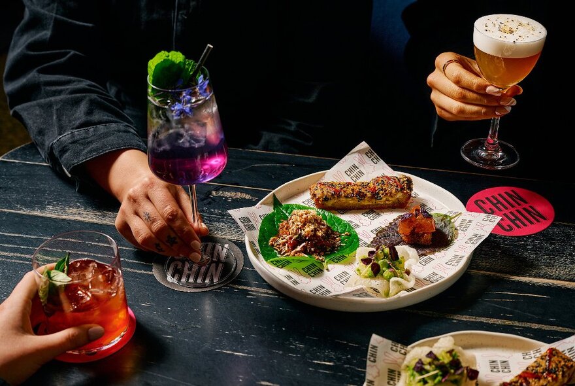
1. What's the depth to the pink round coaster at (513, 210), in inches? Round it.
39
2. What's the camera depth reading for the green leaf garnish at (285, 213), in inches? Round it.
39
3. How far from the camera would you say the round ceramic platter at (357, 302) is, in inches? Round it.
34
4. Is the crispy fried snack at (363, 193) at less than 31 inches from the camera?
no
